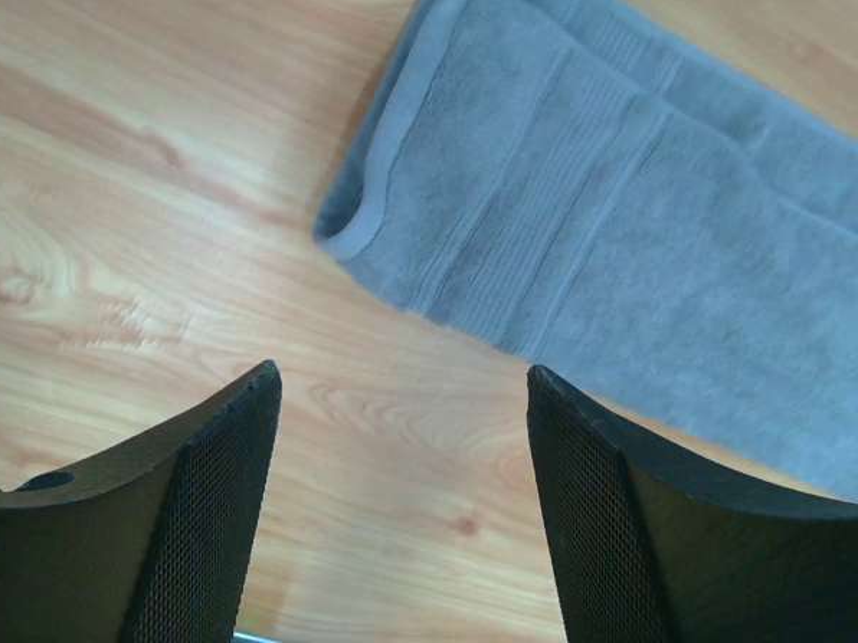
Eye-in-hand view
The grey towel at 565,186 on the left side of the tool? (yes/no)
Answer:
No
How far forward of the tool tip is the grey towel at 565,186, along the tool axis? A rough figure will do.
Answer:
It's 16 cm.
